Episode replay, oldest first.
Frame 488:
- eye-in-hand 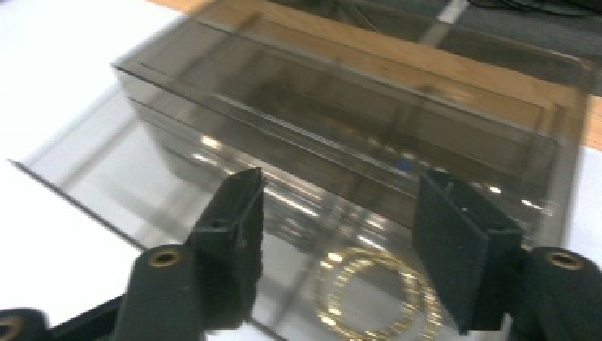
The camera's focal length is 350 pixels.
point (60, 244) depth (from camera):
25.2 centimetres
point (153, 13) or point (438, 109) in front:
Point (438, 109)
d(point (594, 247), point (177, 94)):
29.4 centimetres
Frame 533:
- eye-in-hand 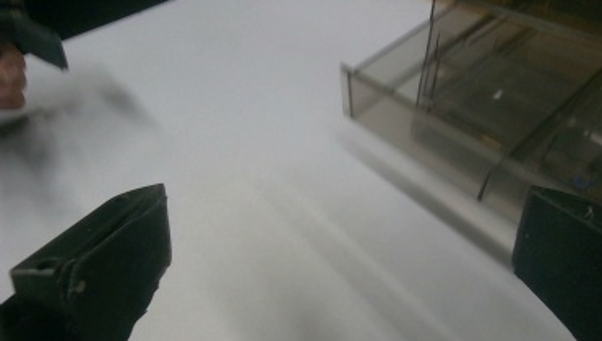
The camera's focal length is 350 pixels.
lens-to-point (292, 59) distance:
35.2 centimetres
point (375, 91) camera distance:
15.3 centimetres
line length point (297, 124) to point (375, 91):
13.8 centimetres
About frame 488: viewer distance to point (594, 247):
23.0 centimetres
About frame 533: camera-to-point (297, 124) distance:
28.7 centimetres
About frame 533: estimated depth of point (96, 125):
31.9 centimetres
